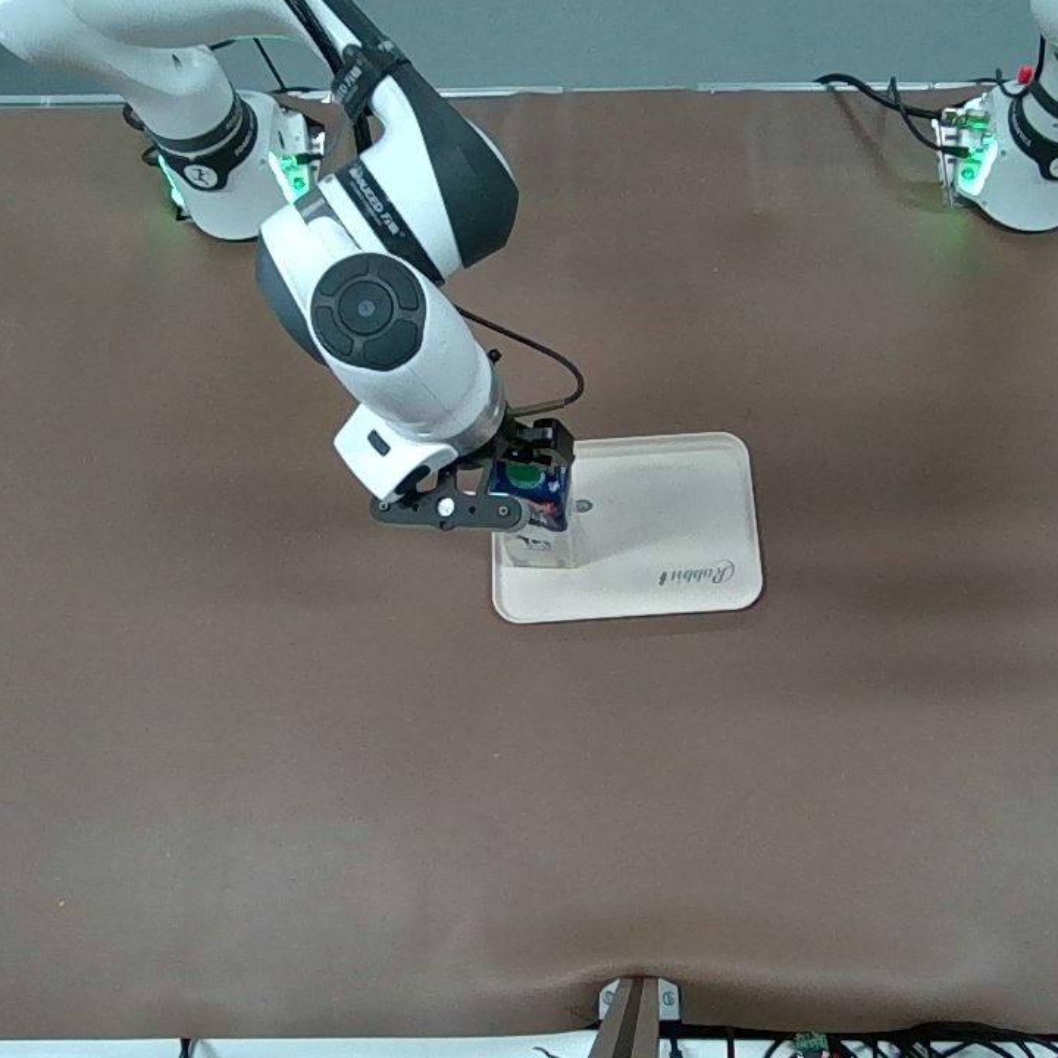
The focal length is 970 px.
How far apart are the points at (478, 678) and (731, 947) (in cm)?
38.3
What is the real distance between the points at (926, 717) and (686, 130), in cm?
83.0
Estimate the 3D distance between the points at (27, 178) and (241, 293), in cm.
37.2
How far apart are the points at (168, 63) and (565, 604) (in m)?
0.729
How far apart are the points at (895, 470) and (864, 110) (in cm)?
54.5
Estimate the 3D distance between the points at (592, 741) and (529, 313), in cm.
54.2
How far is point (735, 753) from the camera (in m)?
1.037
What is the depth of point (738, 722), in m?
1.050
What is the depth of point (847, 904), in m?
0.984
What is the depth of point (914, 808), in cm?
101.3
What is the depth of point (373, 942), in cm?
98.0
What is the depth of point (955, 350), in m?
1.207
